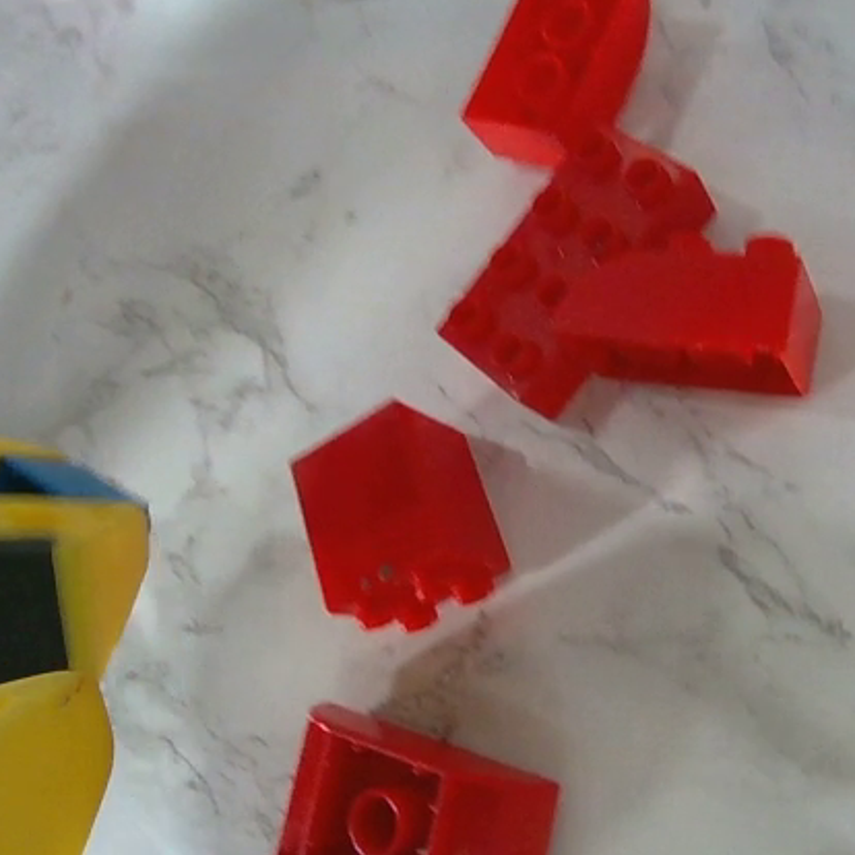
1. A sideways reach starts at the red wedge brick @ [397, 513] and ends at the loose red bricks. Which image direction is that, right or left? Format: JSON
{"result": "right"}
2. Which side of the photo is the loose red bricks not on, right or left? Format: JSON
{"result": "left"}
